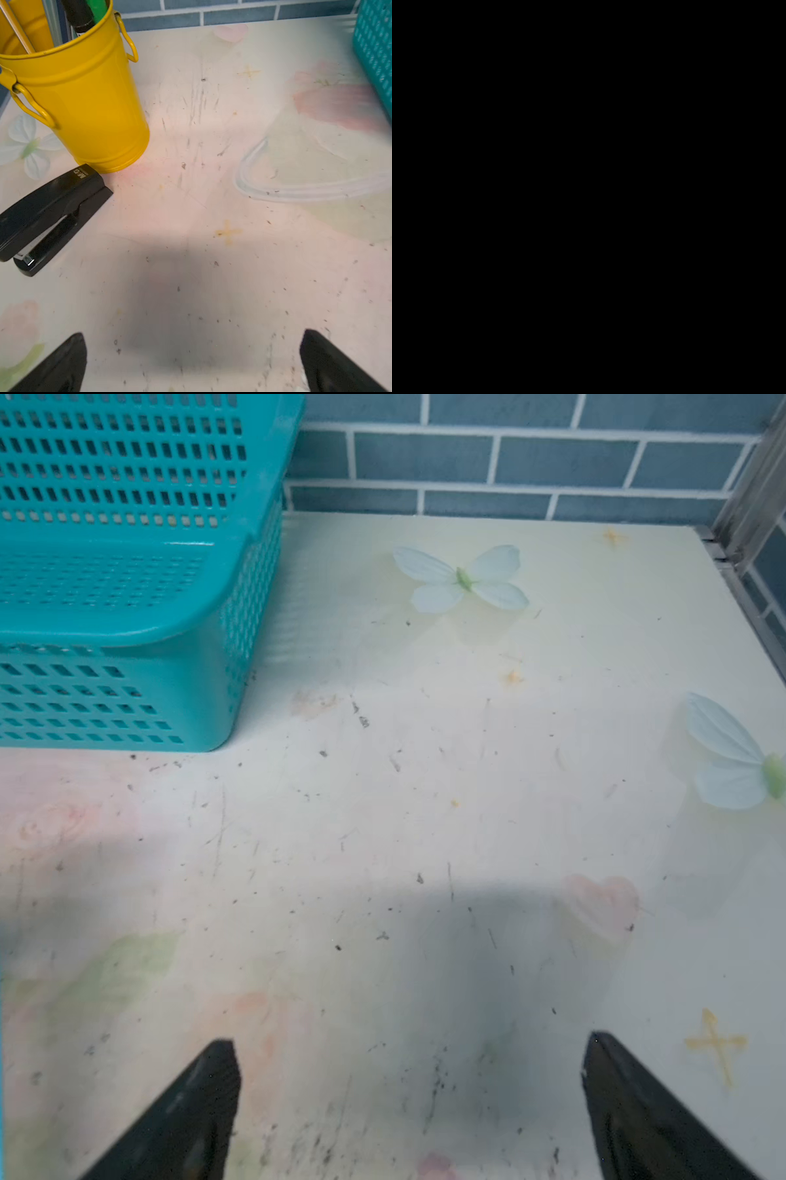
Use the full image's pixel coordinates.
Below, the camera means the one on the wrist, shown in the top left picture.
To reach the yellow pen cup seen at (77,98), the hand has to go left.
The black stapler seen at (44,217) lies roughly 15.8 cm from the fingertips.
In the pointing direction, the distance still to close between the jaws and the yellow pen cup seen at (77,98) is 13.4 cm.
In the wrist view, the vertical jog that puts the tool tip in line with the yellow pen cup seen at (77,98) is 8.6 cm up.
